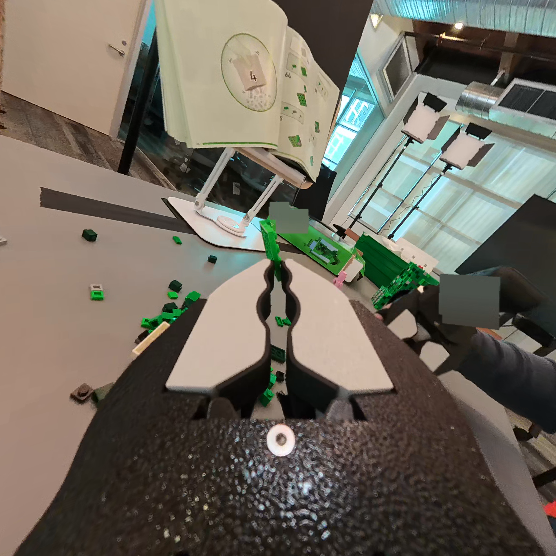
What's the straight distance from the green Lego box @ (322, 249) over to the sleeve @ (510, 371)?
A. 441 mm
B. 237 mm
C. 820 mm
A
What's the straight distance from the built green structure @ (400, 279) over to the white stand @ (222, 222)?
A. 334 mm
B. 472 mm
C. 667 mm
B
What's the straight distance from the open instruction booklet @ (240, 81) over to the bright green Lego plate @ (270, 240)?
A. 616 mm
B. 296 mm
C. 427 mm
B
